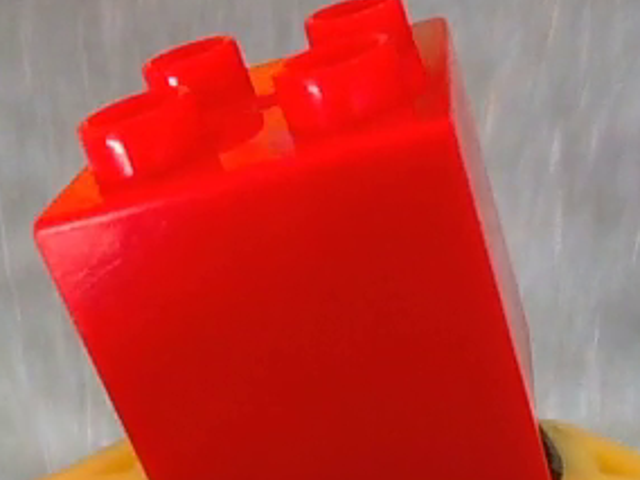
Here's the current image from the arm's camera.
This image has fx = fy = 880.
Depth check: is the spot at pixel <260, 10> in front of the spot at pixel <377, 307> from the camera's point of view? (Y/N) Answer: N.
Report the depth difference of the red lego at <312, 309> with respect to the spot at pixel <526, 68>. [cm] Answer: Approx. -16 centimeters.
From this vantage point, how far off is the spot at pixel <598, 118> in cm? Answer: Approx. 22 centimeters.
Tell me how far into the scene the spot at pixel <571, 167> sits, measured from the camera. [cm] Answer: Approx. 22 centimeters.
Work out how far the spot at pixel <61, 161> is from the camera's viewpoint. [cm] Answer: Approx. 28 centimeters.
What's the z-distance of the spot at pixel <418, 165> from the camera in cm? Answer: Approx. 6 centimeters.
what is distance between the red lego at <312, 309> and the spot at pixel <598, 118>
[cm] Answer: Approx. 17 centimeters.
